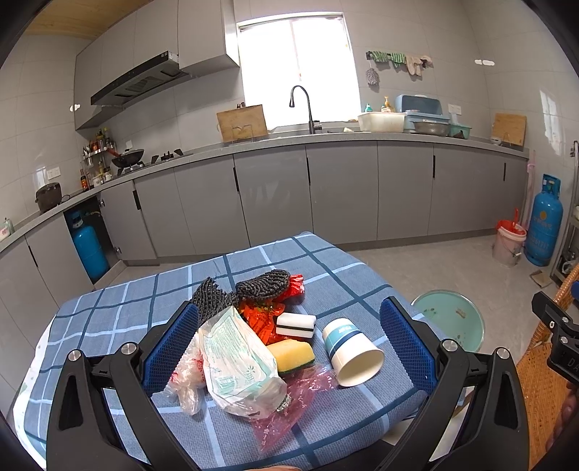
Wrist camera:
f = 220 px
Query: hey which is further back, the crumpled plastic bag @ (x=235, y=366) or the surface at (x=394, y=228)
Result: surface at (x=394, y=228)
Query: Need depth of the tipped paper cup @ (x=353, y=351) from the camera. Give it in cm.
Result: 23.9
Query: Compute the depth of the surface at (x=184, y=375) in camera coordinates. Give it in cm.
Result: 23.2
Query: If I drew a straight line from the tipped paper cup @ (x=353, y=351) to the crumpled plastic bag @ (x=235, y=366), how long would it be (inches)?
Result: 5.7
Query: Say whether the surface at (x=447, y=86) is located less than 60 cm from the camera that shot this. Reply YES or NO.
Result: NO.
